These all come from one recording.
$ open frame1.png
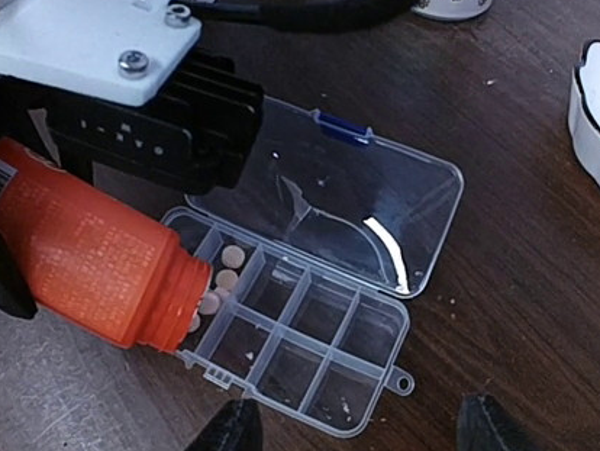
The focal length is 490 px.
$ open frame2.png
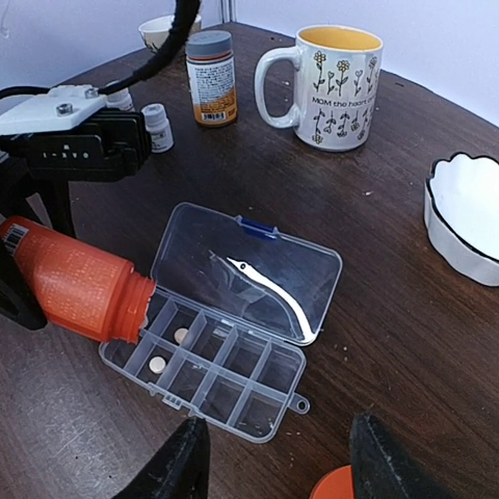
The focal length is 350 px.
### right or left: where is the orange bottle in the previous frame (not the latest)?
left

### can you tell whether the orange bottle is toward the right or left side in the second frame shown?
left

